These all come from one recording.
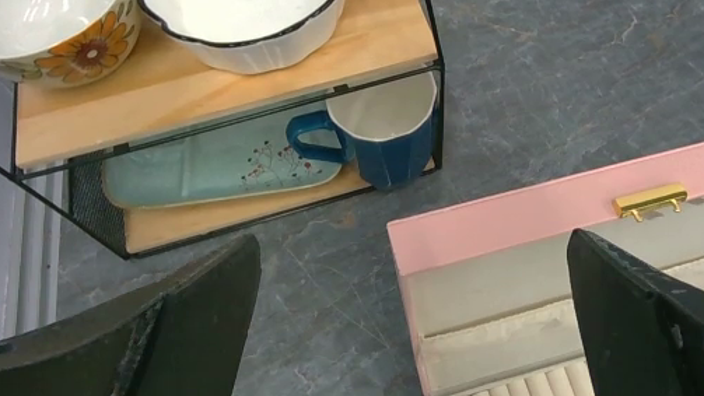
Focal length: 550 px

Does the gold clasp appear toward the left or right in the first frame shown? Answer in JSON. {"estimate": "right"}
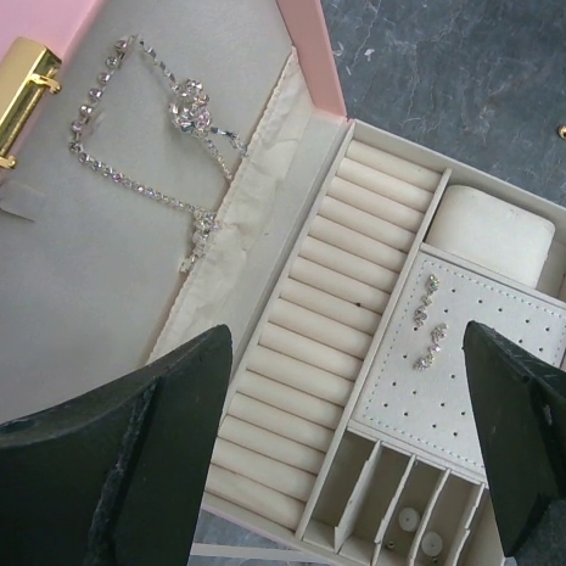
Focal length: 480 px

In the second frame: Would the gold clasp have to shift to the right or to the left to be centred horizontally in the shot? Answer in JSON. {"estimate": "right"}
